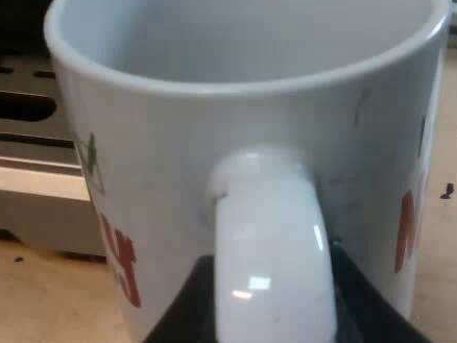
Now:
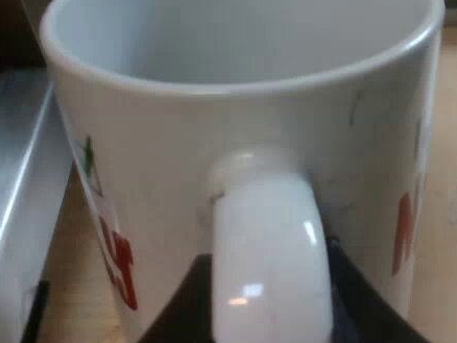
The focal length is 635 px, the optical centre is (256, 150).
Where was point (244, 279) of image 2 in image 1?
moved
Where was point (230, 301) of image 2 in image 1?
moved
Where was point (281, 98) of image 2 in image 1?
moved
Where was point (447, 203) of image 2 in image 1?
out of view
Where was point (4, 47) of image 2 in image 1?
hidden
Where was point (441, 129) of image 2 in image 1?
out of view
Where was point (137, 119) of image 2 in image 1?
moved
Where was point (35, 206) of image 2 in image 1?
hidden
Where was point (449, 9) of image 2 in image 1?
out of view
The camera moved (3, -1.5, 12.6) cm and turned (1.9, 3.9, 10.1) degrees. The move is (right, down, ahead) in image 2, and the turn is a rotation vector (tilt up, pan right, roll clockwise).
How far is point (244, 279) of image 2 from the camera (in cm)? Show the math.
Match in image 1: it moved, so can't triangulate
Depth by eye ≈ 8.5 cm
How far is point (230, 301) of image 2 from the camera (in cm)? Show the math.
Match in image 1: it moved, so can't triangulate
Depth by eye ≈ 8.4 cm
